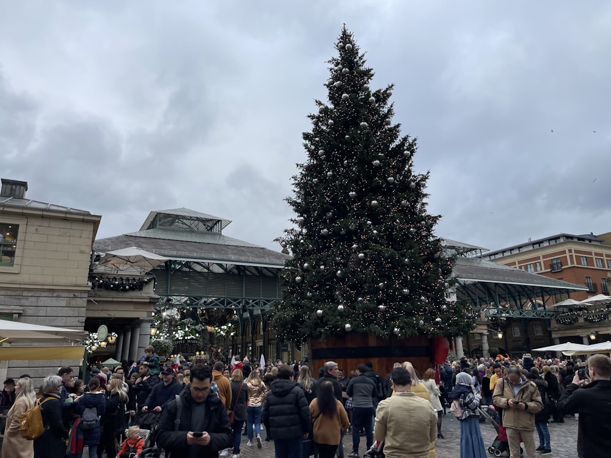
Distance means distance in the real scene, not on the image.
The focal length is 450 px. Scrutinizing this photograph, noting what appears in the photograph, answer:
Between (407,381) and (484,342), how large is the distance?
40.5 m

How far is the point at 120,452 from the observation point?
7.29 meters

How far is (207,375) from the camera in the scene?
414 centimetres

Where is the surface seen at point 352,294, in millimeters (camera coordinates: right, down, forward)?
(1482, 2063, 14164)

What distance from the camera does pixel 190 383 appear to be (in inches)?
164

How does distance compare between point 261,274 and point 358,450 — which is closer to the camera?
point 358,450

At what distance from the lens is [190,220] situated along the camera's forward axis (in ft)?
135

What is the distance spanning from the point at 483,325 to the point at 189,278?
90.3 ft

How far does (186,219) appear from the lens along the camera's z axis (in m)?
40.8

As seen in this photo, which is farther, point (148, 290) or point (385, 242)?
point (148, 290)

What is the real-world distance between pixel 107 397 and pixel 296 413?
518cm

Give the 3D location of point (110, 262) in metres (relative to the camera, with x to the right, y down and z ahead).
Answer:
(-9.76, 1.70, 22.33)

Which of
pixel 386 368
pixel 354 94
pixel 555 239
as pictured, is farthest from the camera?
pixel 555 239

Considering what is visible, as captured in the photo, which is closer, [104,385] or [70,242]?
[104,385]

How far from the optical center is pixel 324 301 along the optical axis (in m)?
14.3

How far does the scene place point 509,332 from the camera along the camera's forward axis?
51.7 metres

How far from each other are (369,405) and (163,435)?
17.8ft

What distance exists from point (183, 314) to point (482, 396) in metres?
31.7

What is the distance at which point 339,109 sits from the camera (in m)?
16.4

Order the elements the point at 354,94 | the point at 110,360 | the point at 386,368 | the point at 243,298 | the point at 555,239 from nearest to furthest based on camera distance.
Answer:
the point at 386,368, the point at 354,94, the point at 110,360, the point at 243,298, the point at 555,239

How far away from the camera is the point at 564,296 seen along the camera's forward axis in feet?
178

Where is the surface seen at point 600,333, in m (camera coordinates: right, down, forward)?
(27.63, 9.80, 41.78)

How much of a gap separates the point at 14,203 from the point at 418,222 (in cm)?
1686
